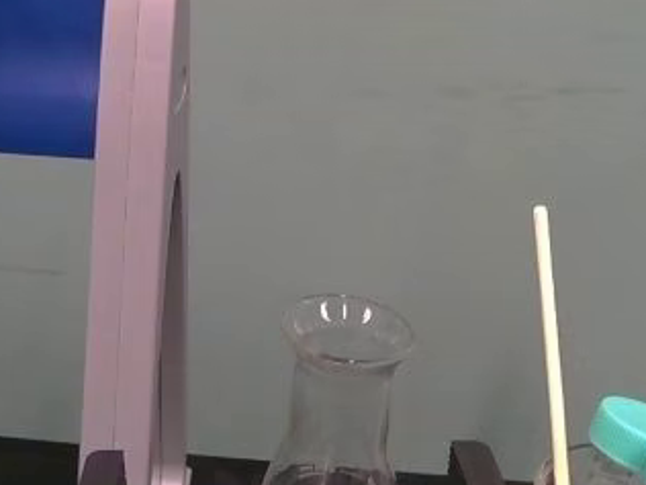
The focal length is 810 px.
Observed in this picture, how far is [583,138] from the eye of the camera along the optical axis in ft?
2.058

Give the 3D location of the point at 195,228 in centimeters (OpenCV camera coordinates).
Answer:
(-10.4, -1.2, 64.9)

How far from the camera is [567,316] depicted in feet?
2.241

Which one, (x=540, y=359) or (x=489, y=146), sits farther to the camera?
(x=540, y=359)

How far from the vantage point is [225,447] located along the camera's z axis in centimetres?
72.6

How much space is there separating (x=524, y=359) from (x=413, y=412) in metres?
0.104

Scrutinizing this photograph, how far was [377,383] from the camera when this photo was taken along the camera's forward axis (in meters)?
0.254

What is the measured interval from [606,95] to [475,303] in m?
0.192

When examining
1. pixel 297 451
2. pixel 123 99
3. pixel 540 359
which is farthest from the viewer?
pixel 540 359

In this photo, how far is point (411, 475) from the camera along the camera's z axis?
43.8 cm

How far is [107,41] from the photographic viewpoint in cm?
22.2

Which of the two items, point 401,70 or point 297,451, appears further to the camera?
point 401,70

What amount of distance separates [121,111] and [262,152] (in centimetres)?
40.4

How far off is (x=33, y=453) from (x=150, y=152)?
0.254m

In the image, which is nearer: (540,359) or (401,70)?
(401,70)

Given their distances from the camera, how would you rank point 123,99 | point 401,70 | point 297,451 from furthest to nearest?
point 401,70 > point 297,451 > point 123,99

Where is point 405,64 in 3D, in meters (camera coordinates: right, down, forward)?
(0.061, -0.133, 0.603)

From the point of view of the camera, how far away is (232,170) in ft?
2.074

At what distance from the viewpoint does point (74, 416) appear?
28.62 inches

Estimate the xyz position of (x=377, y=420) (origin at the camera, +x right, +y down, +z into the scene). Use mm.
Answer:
(17, 56, 263)

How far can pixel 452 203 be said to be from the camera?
25.39 inches

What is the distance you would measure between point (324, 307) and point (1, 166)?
44.7cm

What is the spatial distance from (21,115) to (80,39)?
0.094 ft
